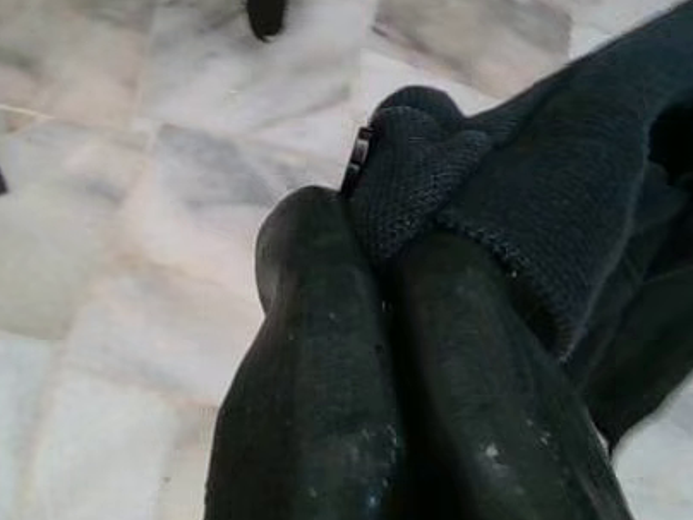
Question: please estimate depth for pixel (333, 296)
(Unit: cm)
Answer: Its depth is about 7.0 cm.

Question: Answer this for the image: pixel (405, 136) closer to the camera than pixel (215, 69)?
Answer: Yes.

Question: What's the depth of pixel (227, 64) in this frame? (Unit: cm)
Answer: I'd estimate 98.5 cm.

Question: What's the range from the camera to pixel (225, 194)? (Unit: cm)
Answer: I'd estimate 89.0 cm.

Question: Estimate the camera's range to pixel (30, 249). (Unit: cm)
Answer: Roughly 83.0 cm.

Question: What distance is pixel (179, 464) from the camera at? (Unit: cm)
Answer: 75.4 cm.

